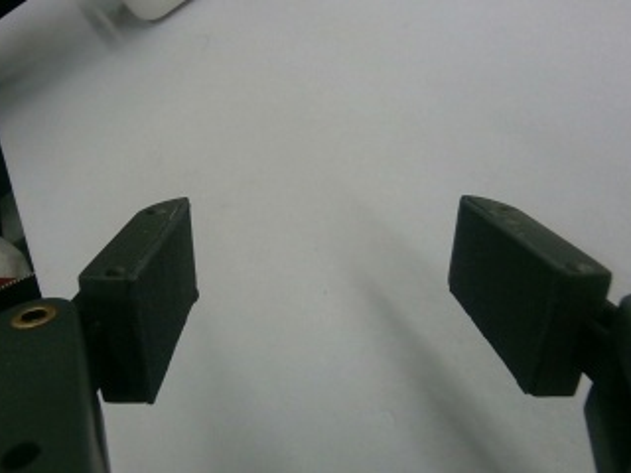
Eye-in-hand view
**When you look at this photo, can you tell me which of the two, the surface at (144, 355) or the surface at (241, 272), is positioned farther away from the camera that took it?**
surface at (241, 272)

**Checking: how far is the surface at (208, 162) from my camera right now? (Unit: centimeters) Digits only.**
23.3

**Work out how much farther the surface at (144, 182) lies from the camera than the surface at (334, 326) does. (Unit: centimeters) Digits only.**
7.7

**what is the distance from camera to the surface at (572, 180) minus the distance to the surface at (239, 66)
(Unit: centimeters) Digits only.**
-10.4

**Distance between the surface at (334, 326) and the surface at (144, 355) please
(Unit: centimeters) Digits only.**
9.7

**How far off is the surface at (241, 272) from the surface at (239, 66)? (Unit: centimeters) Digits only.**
15.2

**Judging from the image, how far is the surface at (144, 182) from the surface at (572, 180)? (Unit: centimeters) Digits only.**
20.9

